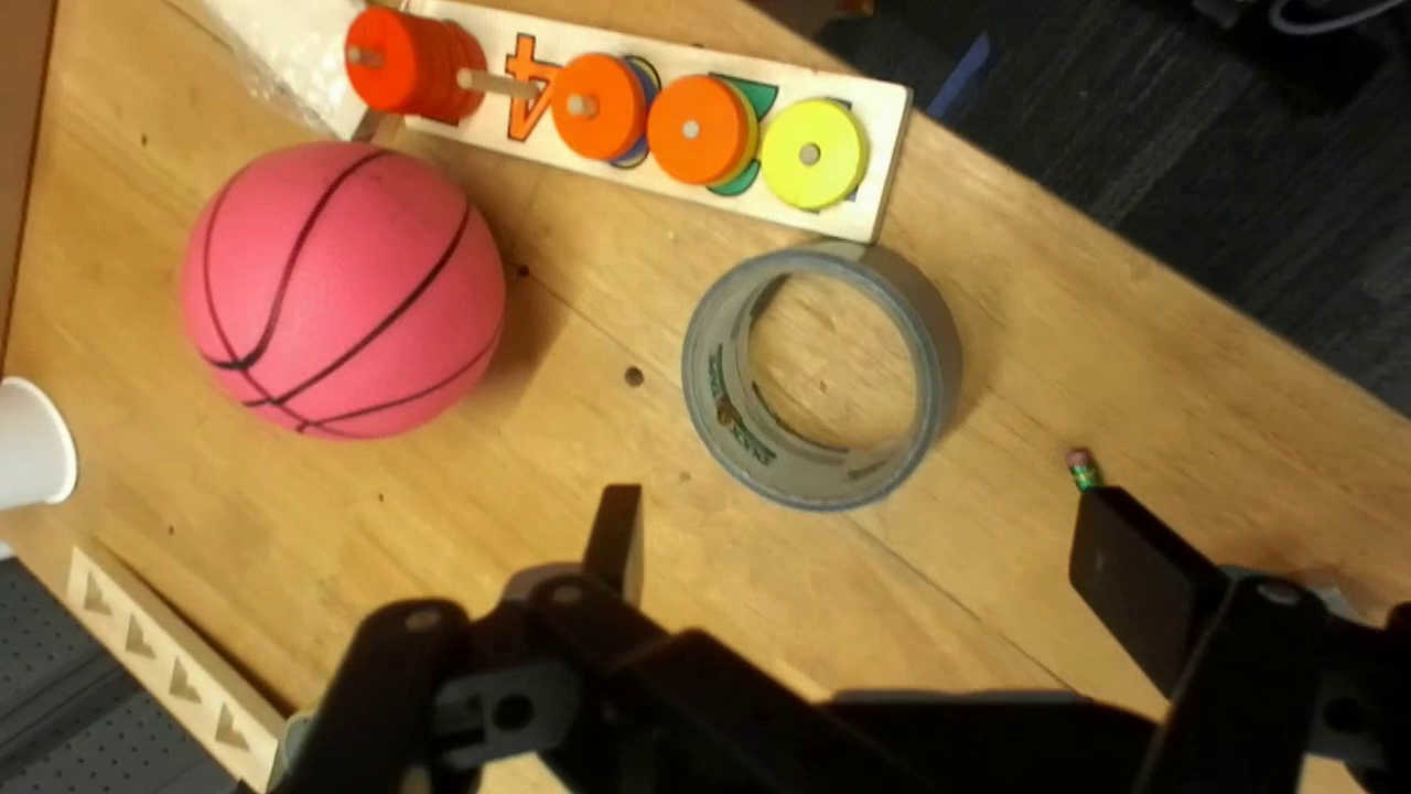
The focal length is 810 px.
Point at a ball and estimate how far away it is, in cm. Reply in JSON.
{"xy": [345, 274], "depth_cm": 27.9}
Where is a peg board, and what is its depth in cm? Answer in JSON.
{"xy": [531, 45], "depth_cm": 31.8}
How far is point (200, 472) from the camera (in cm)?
50.2
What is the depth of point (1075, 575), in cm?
16.2
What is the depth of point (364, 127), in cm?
37.1
